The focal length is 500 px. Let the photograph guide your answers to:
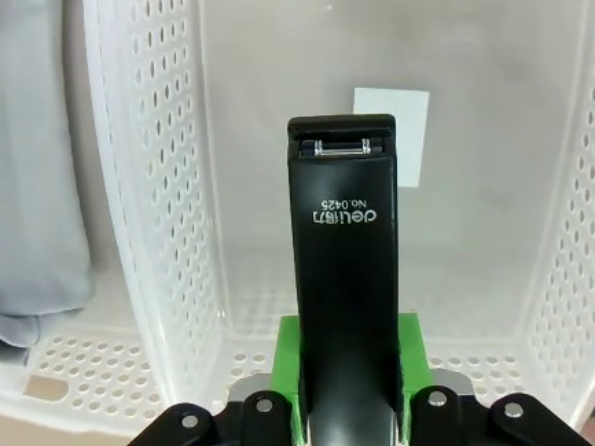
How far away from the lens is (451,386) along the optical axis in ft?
0.374

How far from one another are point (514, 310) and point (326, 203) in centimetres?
20.9

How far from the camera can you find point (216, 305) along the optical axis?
28.0 centimetres

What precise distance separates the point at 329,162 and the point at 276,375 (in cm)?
5.4

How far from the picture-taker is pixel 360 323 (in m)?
0.125

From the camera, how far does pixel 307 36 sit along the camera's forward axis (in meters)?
0.214

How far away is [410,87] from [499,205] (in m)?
0.080

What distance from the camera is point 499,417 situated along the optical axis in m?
0.097

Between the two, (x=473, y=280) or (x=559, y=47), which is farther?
(x=473, y=280)

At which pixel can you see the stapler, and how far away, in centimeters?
(344,334), 12.6 centimeters

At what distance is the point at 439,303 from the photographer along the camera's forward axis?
0.279 meters

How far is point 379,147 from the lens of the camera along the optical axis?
12.0cm

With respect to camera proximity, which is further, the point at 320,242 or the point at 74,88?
the point at 74,88

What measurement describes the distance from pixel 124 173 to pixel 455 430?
0.140m

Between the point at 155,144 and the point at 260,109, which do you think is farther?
the point at 260,109

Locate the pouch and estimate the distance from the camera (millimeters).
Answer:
(7, 168), 227 millimeters

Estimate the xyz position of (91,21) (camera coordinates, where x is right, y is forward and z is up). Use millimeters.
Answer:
(-70, 148, 66)

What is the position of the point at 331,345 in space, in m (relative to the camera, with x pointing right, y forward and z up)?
(0.009, 0.127, -0.032)

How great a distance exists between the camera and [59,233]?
0.836 feet

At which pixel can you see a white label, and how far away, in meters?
[411, 139], 0.233 meters
